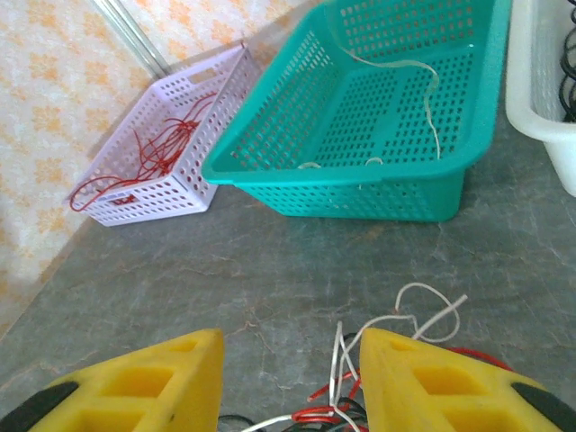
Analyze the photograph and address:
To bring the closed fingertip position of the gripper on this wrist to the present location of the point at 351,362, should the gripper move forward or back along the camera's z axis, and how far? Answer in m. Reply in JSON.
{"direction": "forward", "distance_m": 0.182}

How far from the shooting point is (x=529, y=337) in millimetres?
231

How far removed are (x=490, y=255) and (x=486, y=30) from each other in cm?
30.4

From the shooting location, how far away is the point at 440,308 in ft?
0.883

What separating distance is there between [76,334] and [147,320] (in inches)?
5.06

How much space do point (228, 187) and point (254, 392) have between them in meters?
0.292

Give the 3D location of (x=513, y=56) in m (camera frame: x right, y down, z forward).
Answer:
(0.159, -0.113, 0.250)

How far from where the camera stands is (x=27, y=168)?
631 millimetres

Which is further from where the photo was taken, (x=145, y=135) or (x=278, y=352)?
(x=145, y=135)

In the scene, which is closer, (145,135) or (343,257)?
(343,257)

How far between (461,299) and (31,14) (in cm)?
81.2

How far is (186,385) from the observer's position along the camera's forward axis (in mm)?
63

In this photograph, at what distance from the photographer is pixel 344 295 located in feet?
1.031

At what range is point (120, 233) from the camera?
57.4cm

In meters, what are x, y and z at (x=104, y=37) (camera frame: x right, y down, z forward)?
(-0.389, -0.366, 0.726)

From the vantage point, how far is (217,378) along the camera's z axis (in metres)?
0.085

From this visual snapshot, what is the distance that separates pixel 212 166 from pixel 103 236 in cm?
34.9

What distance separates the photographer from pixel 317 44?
0.503 meters

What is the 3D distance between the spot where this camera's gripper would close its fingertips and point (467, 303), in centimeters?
21.7

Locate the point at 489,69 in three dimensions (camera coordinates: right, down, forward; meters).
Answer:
(0.143, -0.104, 0.252)

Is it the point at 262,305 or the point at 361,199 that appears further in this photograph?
the point at 262,305

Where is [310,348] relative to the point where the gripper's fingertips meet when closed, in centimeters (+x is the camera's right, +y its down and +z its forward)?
(1.6, 8.0, 20.4)

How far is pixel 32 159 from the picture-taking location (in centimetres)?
63.8

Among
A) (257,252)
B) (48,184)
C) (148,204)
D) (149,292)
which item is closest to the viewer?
(257,252)

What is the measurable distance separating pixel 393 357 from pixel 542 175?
0.993ft

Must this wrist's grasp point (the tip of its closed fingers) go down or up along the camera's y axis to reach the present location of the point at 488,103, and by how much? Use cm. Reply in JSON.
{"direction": "up", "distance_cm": 10.9}

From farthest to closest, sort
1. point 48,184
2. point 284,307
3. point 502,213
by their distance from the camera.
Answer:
point 48,184, point 284,307, point 502,213
